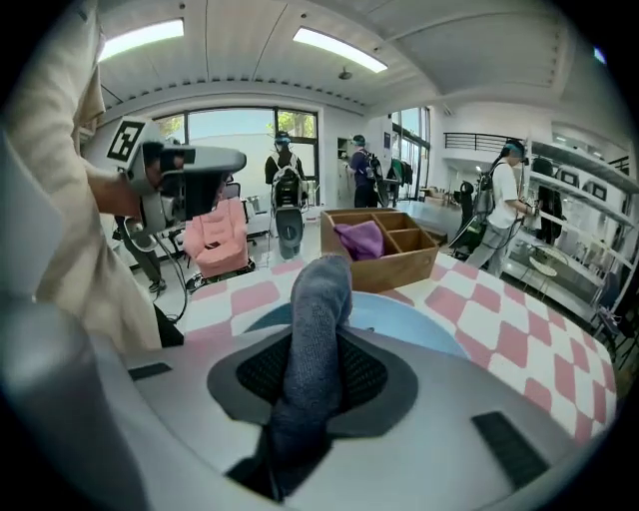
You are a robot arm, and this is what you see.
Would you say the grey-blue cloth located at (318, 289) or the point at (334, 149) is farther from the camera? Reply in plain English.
My answer is the point at (334, 149).
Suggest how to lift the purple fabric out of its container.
Pinch a raised fold and lift straight up.
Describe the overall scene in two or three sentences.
A gripper camera looks over a table with a pink and white checkered covering, where a wooden box with compartments holds a purple cloth and a dark grey-blue fabric item sits at the gripper. Behind the table is a bright room with large windows, a pink armchair and shelving on the right. Several people wearing headgear and backpacks are standing around the room.
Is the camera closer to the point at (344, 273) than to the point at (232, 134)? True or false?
true
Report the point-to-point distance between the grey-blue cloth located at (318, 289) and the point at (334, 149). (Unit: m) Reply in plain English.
Somewhere around 3.14 m.
